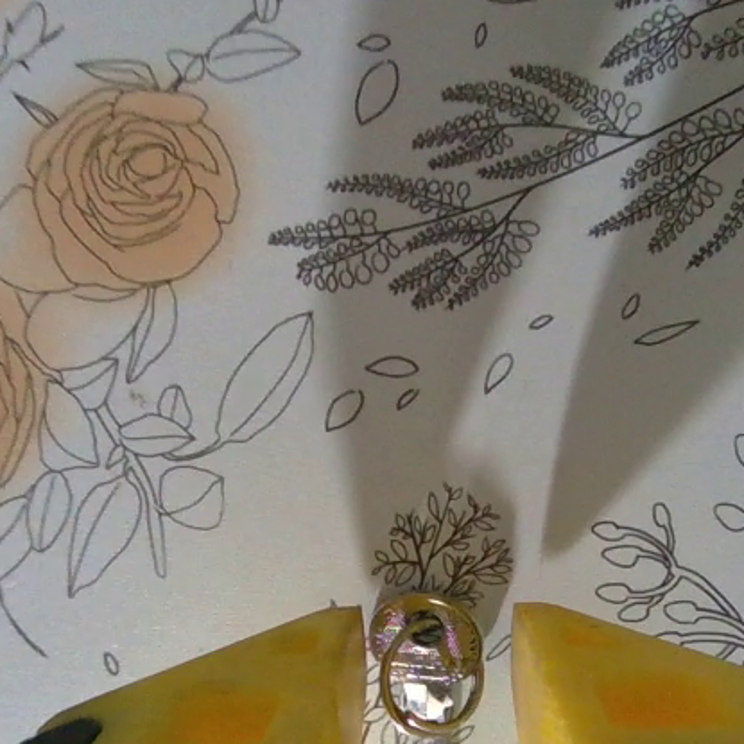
vertical offset of the key near [423, 707] from the tool axis in the gripper frame in millimetres? 9 mm down
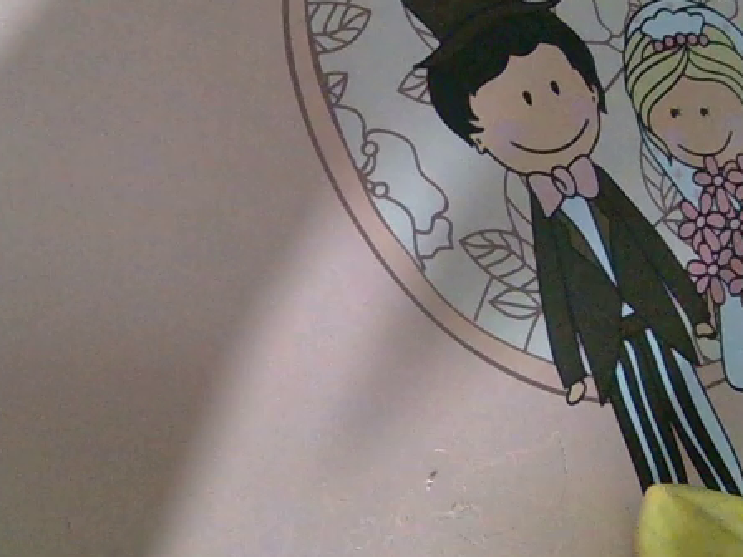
vertical offset of the tin near [97, 322] from the tool axis in the gripper frame in millimetres? 30 mm up
